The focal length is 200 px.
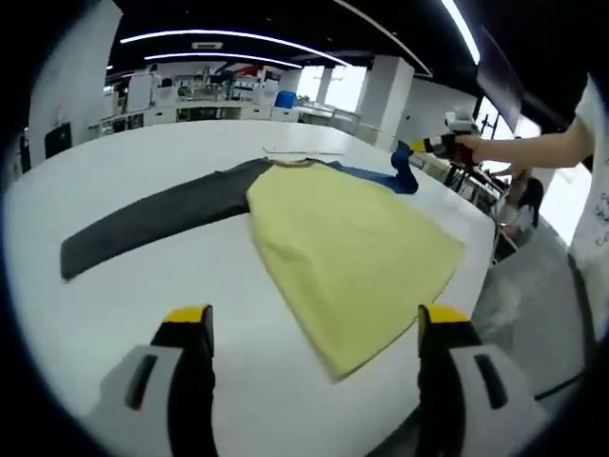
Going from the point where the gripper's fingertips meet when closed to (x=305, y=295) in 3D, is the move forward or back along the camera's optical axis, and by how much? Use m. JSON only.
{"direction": "forward", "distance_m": 0.062}

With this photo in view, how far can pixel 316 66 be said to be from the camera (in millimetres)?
5690

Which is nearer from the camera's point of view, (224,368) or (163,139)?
(224,368)

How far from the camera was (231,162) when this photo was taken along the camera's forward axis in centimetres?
42.1

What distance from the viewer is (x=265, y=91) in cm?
212.0

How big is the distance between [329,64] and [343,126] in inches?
186.99

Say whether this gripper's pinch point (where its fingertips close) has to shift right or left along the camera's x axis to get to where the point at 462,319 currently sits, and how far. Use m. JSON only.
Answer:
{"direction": "right", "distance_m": 0.084}

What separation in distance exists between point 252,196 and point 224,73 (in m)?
6.515

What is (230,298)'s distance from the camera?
0.164 m

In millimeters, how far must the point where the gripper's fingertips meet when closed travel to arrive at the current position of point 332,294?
75

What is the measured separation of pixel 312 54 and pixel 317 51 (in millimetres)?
1013

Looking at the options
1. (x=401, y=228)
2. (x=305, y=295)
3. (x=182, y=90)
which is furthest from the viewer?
(x=182, y=90)

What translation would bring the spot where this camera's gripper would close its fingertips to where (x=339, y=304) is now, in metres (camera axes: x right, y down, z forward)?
(0.028, 0.029, 0.060)

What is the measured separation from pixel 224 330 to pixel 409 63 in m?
5.571

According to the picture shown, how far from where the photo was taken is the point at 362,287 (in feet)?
0.685

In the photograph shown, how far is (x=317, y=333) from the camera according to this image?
15.5cm

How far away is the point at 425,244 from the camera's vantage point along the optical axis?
0.312 metres

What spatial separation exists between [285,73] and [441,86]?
18.922 ft

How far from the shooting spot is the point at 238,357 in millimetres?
121

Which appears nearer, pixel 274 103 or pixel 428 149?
pixel 428 149

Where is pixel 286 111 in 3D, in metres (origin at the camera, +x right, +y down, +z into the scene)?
(-0.344, -1.451, 2.318)

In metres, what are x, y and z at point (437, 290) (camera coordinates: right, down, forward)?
(0.168, 0.092, 0.223)

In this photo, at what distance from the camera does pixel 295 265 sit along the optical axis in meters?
0.214

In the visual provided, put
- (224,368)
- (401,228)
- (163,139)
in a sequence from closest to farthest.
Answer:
(224,368) < (401,228) < (163,139)

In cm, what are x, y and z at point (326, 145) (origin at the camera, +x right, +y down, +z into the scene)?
(5.4, -31.1, 75.9)

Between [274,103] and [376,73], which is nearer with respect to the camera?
[274,103]

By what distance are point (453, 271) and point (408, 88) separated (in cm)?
522.4
